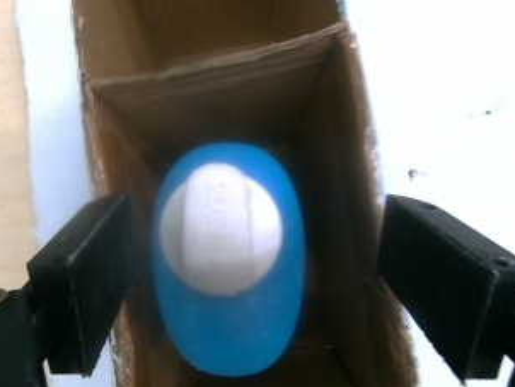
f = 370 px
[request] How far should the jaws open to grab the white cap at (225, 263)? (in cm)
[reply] Roughly 3.1 cm
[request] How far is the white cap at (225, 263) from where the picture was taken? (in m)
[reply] Roughly 0.091 m
